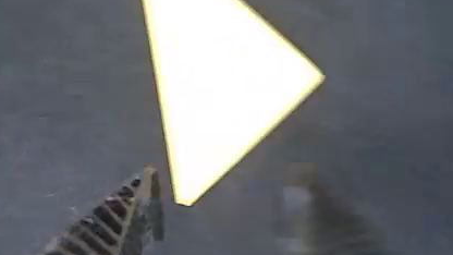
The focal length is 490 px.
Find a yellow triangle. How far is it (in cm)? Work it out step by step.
Pixel: (213, 72)
Opposite edges: (154, 65), (290, 42)
Size in pixels = √((290 - 154)² + (65 - 42)²) = 138 px
Actual size ≈ 4.7 cm
Distance from the camera = focal length × actual size / size in pixels = 490 × 4.7 / 138 = 16.7 cm
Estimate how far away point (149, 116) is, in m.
0.178
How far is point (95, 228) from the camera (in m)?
0.109
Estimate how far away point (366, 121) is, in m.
0.180
